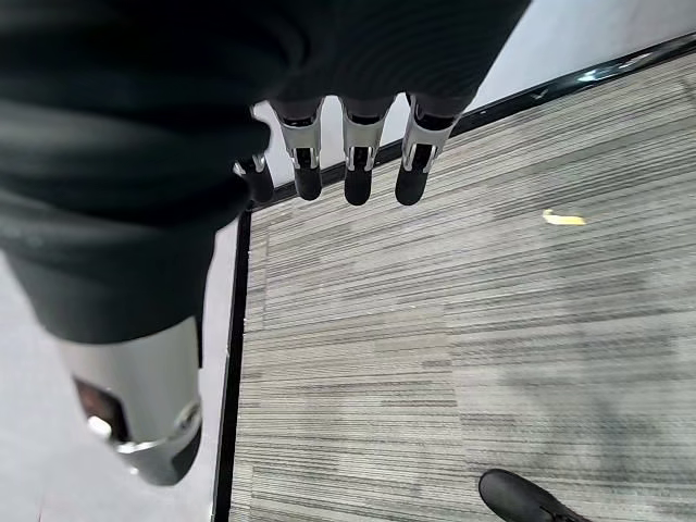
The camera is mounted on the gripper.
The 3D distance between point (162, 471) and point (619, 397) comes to 64 centimeters.
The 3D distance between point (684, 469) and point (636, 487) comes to 6 centimeters.
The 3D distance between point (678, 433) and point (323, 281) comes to 65 centimeters.
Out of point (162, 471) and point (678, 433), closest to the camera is point (162, 471).
